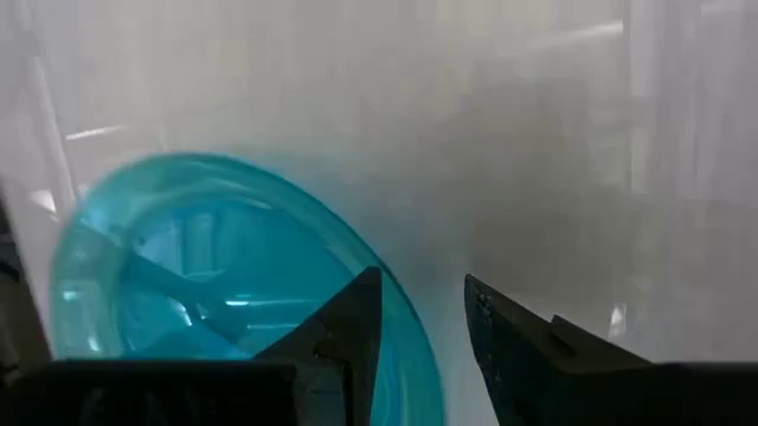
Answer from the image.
Looking at the image, does the blue plate at (x=254, y=250) sit to the right of the end effector?
A. Yes B. No
B
Give me the depth of the blue plate at (x=254, y=250).
A. 13.4 centimetres B. 7.4 centimetres
A
